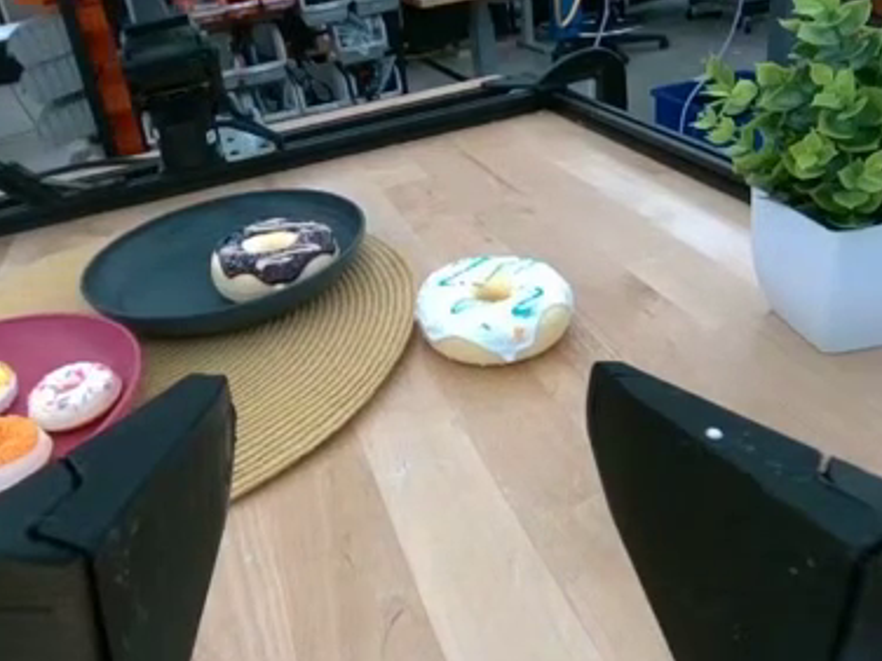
Compared with the plant, the chocolate donut seen at (x=277, y=249) is, in distance from the camera, farther.
Sideways direction for the plant to reach alignment with the gripper, in image terms: left.
The position of the chocolate donut seen at (x=277, y=249), relative to the white donut seen at (x=496, y=296) in the camera's left/right, up/down and forward/back directions, is 4.7 inches left, 1.0 inches up and 2.8 inches forward.
Vertical direction in the photo, the plant to the white donut seen at (x=496, y=296): down.
